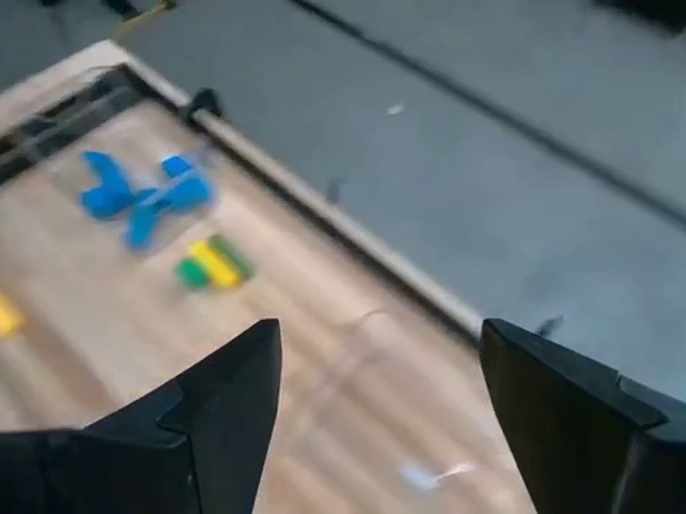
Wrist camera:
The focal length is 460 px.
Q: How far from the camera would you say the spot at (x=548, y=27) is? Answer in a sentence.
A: I'd estimate 2358 millimetres.
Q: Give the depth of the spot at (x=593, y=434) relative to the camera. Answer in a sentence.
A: Its depth is about 67 millimetres.
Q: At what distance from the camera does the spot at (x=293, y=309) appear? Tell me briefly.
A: About 592 millimetres from the camera.
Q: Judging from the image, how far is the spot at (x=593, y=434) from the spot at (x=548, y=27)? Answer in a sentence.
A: It's about 2774 millimetres.
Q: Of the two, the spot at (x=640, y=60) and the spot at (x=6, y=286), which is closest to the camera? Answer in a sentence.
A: The closer one is the spot at (x=6, y=286).
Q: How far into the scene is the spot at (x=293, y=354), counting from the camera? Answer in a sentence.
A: I'd estimate 561 millimetres.
